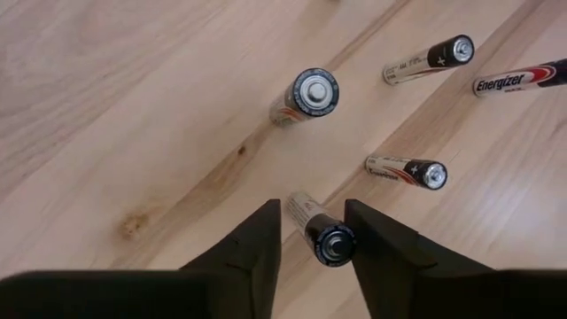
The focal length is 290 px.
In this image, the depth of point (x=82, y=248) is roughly 11.7cm.
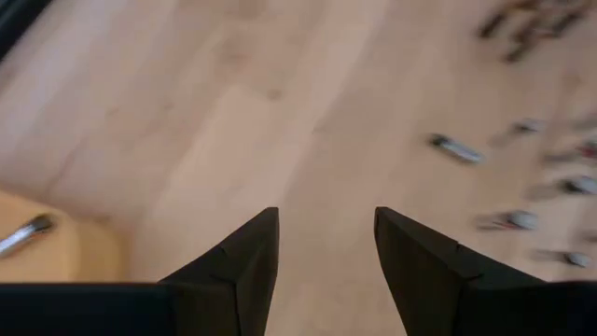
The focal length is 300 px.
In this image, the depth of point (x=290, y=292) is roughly 24.3cm.
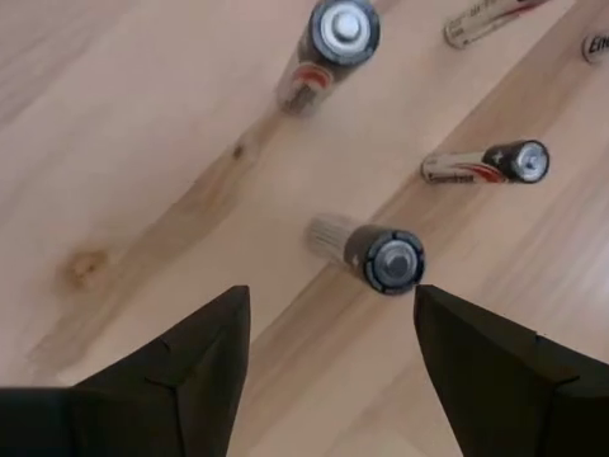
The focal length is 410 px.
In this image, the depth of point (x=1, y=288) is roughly 11.2cm.
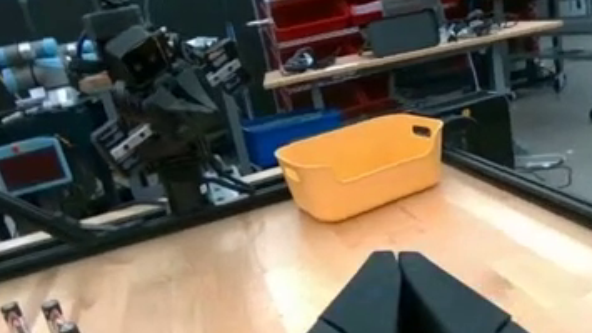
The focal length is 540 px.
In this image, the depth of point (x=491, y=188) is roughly 64.0cm.
